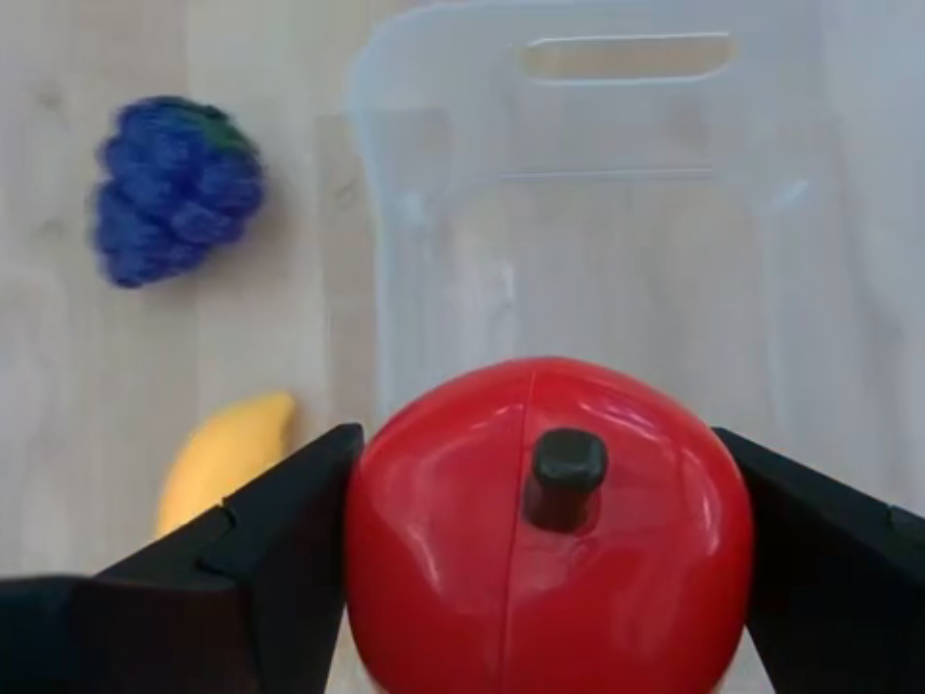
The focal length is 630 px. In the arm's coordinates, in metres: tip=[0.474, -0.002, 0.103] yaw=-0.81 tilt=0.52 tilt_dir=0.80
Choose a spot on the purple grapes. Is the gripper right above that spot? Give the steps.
Purple grapes: at (176, 186)
Where the gripper would land: (544, 461)
Error right in the picture: about -0.102 m
Error up in the picture: about 0.080 m
Picture right, in the arm's axes = (cos(yaw), sin(yaw)) = (cos(-0.81), sin(-0.81)) = (0.689, -0.724)
Picture up, in the arm's axes = (-sin(yaw), cos(yaw)) = (0.724, 0.689)
Move = error right * picture right + error up * picture up = -0.102 * (0.689, -0.724) + 0.080 * (0.724, 0.689) = (-0.012, 0.129) m
Target = tip + move = (0.474, -0.002) + (-0.012, 0.129) = (0.462, 0.127) m
Distance to move = sqrt((-0.012)^2 + 0.129^2) = 0.130 m
Lined up (within 0.02 m)? 0.130 >= 0.02, so no
